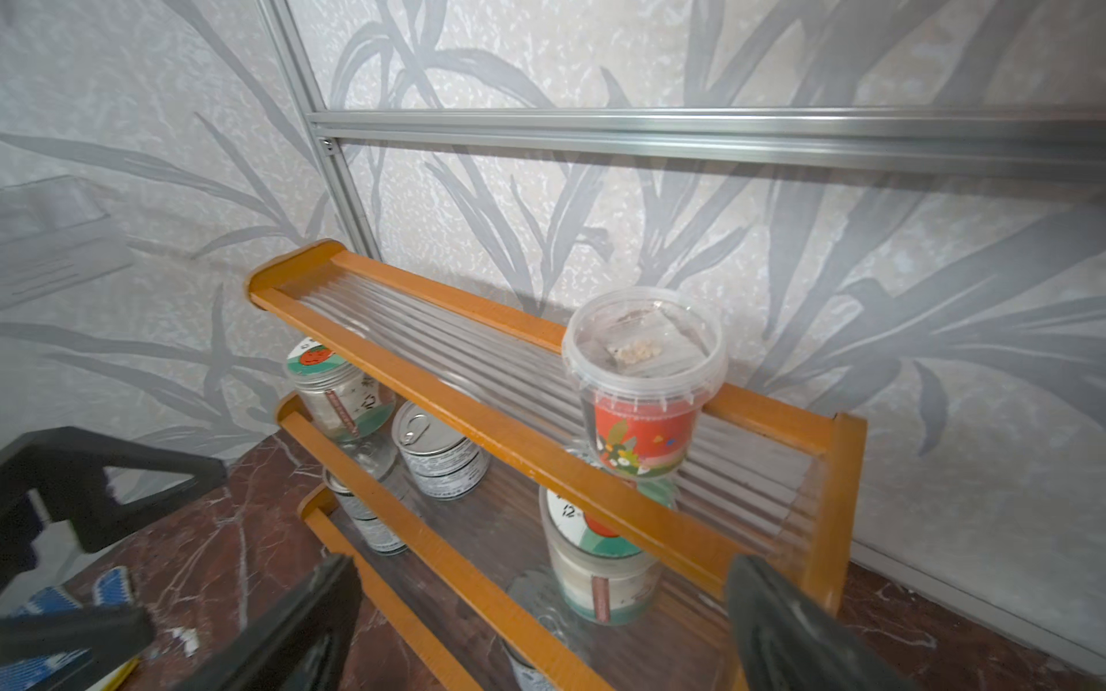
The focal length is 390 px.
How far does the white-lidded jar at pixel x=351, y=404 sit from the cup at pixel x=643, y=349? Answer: 32.9 cm.
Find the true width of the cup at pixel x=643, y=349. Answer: 6.1 cm.
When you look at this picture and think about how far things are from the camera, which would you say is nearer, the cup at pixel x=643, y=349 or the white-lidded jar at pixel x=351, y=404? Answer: The cup.
